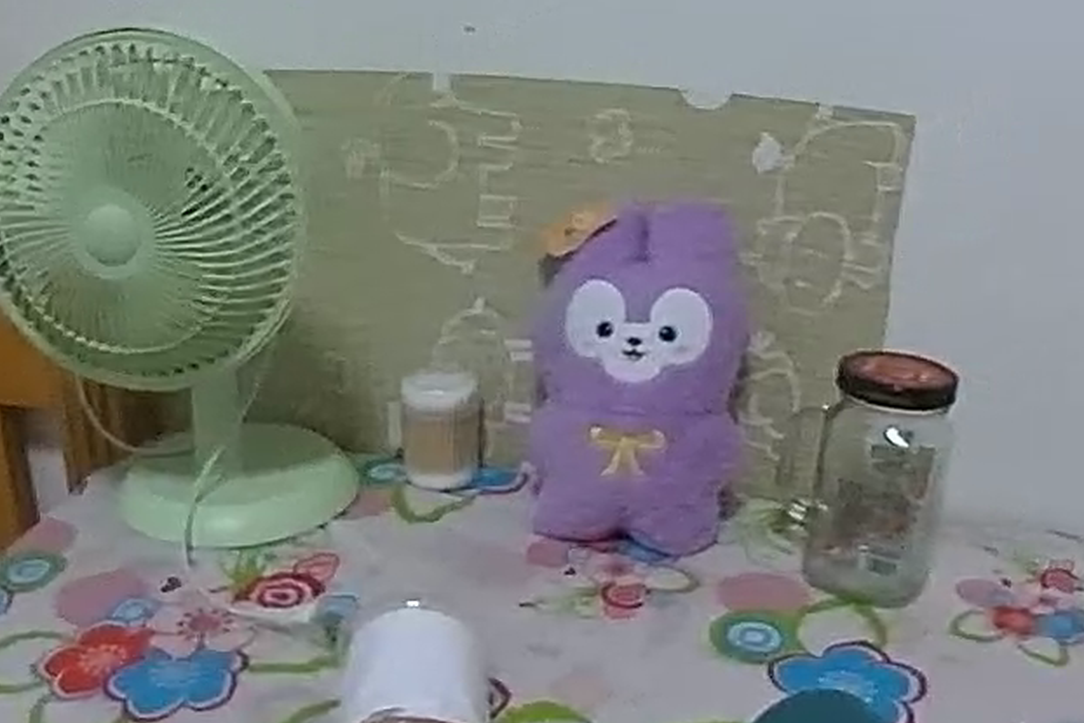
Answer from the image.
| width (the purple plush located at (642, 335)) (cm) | 12.6 |
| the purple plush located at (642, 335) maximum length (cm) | 21.7 |
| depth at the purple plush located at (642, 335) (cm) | 66.6 |
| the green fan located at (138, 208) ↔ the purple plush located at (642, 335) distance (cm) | 31.3 |
